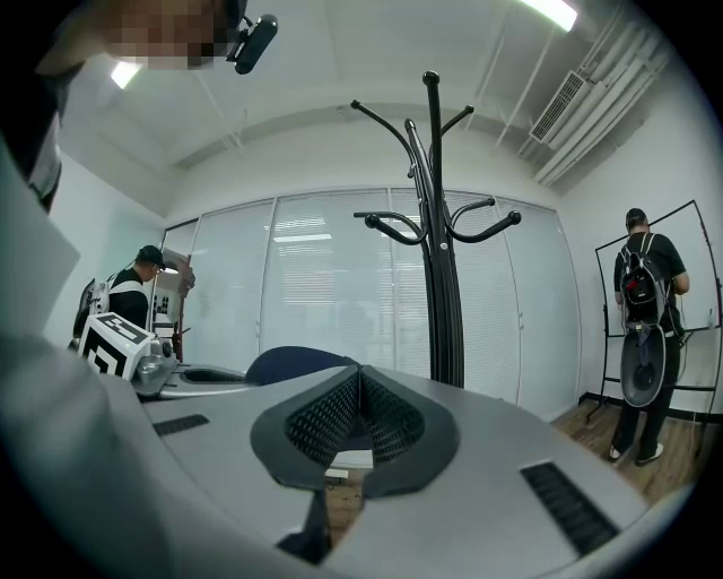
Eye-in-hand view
the rack at pixel (435, 227) distance to camera = 24.9 centimetres.
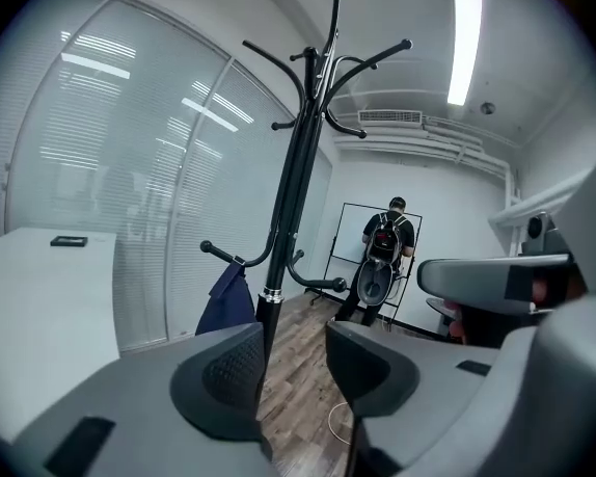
the rack at pixel (297, 187) distance to camera = 26.7 centimetres.
